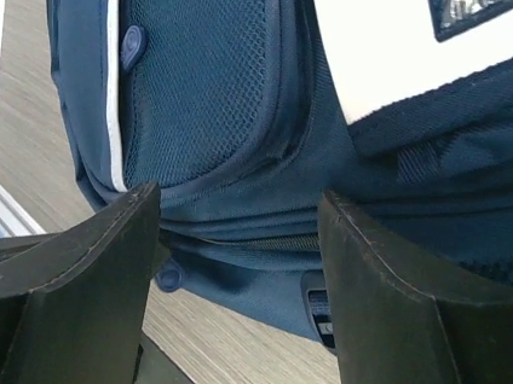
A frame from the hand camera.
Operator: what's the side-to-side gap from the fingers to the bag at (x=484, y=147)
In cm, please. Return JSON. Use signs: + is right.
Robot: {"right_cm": 5.7}
